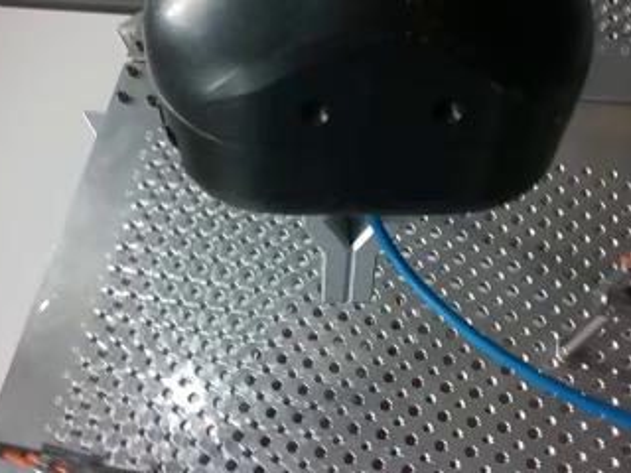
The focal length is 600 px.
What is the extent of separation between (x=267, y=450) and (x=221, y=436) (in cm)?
3.5

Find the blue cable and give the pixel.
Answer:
[507,359]

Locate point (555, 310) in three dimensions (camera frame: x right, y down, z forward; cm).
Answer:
(17.6, 5.4, 44.5)

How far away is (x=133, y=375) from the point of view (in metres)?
0.450

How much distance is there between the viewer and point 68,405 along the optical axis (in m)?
0.446

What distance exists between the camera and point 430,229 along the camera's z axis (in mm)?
478

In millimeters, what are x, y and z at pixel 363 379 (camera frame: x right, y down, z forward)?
(35, 104, 433)

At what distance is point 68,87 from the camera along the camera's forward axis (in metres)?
0.599

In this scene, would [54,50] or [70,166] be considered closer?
[70,166]

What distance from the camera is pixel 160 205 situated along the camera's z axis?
51.5 cm

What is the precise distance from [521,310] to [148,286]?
29.0cm

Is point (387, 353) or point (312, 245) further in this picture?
point (312, 245)

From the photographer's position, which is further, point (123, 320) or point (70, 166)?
point (70, 166)

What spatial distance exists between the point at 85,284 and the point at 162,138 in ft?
0.484

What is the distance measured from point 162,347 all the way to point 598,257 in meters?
0.338

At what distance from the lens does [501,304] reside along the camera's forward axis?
0.447 meters

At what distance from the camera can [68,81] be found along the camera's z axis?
0.604 m

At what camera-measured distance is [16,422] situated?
447mm
